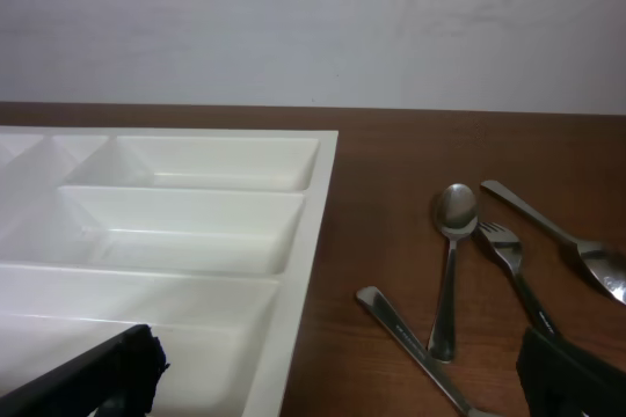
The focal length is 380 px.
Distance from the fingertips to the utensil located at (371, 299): 22.6 centimetres.
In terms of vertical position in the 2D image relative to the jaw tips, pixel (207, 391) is further down.
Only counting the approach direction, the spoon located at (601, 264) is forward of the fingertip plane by 20.3 centimetres.
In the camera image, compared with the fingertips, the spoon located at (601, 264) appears higher.
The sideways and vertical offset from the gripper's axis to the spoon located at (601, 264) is 22.8 centimetres right and 10.9 centimetres down.
